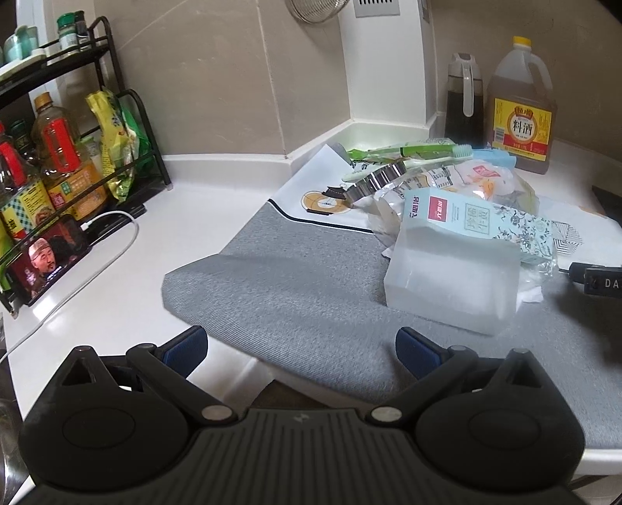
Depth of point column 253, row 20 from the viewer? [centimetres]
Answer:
About 26.4 cm
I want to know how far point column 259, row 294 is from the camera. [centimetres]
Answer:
About 22.6 cm
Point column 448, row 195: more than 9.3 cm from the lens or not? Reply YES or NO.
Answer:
YES
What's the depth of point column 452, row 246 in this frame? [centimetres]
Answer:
About 20.8 cm
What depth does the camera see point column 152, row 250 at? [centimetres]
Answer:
About 36.4 cm
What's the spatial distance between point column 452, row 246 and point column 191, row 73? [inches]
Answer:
About 17.1 in
